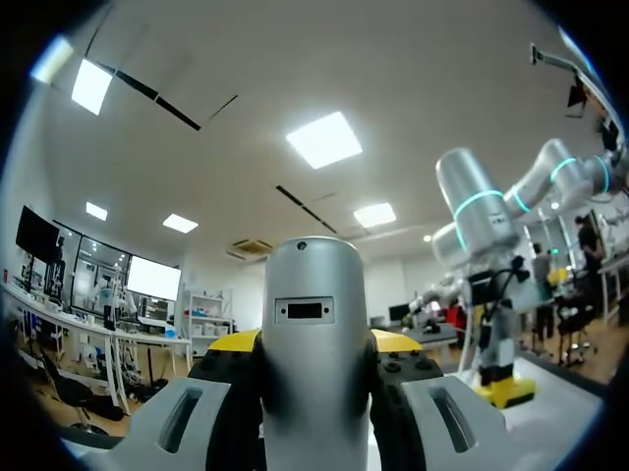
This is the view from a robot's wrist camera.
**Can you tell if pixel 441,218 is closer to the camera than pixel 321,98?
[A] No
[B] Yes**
A

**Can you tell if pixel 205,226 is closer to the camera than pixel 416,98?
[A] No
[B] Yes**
A

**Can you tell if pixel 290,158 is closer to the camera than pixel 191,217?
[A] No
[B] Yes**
B

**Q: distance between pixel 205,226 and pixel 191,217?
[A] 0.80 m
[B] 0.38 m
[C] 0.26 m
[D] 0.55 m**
B

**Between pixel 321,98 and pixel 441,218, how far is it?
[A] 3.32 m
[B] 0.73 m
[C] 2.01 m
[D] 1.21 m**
A

